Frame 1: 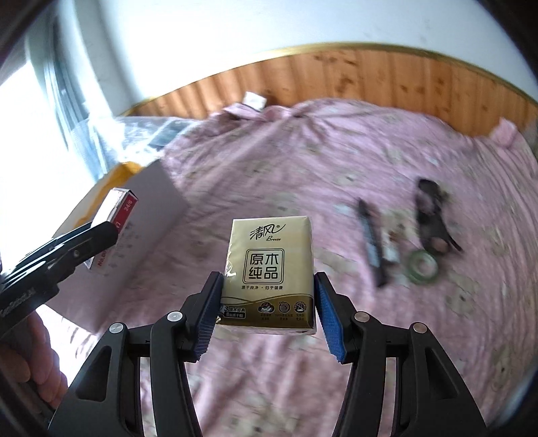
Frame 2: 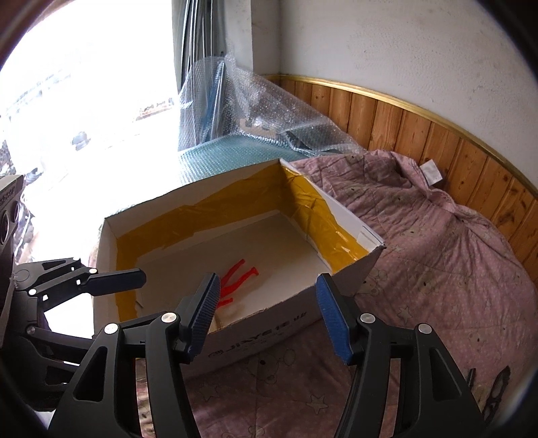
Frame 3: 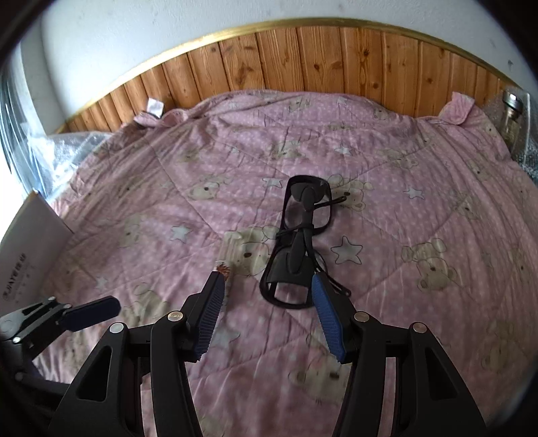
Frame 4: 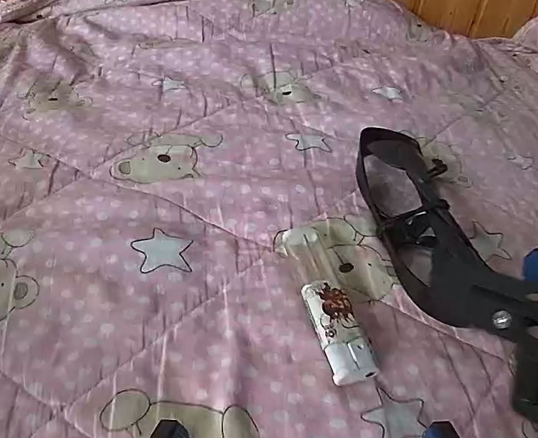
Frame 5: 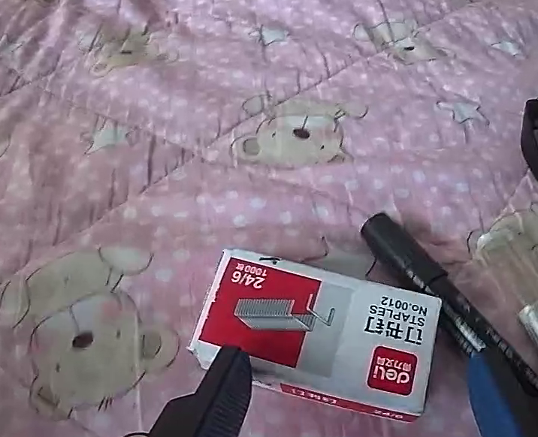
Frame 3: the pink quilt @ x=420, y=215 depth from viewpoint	19 centimetres
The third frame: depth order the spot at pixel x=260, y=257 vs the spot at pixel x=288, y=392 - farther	The spot at pixel x=260, y=257
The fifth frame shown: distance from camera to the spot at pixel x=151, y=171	19 centimetres
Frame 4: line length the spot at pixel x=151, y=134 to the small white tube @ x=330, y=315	17 centimetres
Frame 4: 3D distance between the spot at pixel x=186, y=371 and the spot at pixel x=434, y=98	32 centimetres
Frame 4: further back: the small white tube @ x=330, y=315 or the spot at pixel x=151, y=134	The spot at pixel x=151, y=134
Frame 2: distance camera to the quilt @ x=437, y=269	29 centimetres
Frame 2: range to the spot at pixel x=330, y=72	56 centimetres
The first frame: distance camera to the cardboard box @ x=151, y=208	30 centimetres
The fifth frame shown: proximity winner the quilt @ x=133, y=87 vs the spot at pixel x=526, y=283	The spot at pixel x=526, y=283
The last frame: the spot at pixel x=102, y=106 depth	22 centimetres
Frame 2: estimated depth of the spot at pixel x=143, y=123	93 centimetres
